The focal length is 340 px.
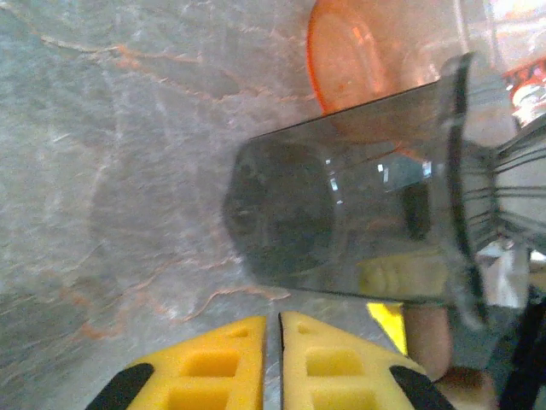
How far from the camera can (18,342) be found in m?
0.100

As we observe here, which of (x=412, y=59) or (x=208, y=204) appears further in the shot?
(x=412, y=59)

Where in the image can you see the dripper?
[341,196]

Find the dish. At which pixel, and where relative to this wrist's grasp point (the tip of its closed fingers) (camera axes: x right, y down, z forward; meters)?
(358, 60), offset (0.068, -0.146, 0.162)

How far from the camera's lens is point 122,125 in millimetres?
126

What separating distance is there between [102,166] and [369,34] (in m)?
0.244

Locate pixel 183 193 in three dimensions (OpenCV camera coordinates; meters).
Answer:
(-0.036, -0.005, 0.143)

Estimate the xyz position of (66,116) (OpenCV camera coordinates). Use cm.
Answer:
(-6.9, -3.0, 11.3)

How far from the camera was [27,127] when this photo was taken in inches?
4.13

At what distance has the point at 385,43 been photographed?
0.957 ft

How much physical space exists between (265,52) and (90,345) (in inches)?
6.35

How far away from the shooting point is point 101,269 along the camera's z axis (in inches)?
4.63

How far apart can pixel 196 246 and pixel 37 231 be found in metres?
0.059

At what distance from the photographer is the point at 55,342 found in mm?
106

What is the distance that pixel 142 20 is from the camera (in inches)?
5.30

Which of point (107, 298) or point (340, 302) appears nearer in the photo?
point (107, 298)

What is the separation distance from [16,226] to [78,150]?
3.1 cm

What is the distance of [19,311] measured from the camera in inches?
3.95
